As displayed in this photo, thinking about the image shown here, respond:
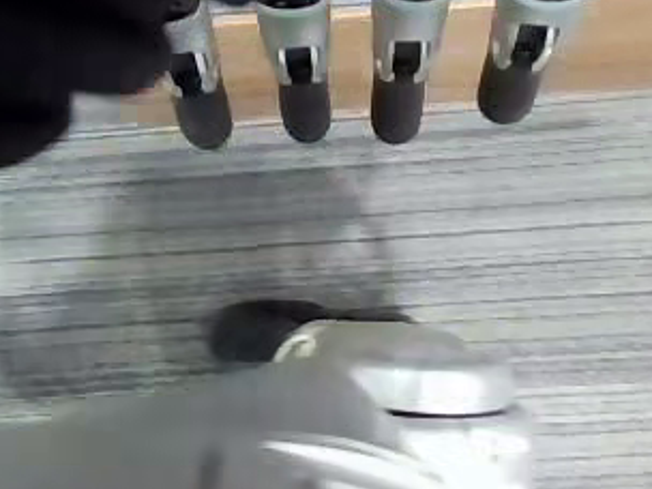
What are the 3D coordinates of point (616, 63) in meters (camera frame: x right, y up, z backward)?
(0.226, 0.142, -0.530)

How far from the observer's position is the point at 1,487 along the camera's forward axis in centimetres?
15.2

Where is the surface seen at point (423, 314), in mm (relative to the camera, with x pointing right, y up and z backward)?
(82, -58, -582)

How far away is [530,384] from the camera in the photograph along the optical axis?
582mm

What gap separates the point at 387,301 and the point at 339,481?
0.405 metres

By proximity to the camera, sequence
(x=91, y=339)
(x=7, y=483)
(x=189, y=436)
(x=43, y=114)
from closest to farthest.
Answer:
(x=43, y=114), (x=7, y=483), (x=189, y=436), (x=91, y=339)

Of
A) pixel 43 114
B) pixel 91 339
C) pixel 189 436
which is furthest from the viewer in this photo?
pixel 91 339

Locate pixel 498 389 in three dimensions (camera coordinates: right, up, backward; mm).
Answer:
(75, -63, -307)

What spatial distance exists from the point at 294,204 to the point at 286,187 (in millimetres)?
17

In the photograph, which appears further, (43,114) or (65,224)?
(65,224)

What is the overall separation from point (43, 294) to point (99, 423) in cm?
42.7

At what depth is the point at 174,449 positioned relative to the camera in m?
0.171

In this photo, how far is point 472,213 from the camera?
58.9 cm

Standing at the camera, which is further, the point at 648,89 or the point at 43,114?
the point at 648,89

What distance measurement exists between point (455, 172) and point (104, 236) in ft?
1.015

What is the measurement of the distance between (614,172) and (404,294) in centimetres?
21.0

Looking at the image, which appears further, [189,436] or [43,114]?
[189,436]

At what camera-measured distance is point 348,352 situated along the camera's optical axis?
32.7 cm

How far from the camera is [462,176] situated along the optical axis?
0.590 meters

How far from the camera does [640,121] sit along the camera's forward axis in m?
0.598

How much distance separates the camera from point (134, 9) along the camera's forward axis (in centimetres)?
7.2

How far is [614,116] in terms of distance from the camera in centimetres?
59.7

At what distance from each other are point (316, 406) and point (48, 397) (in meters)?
0.399
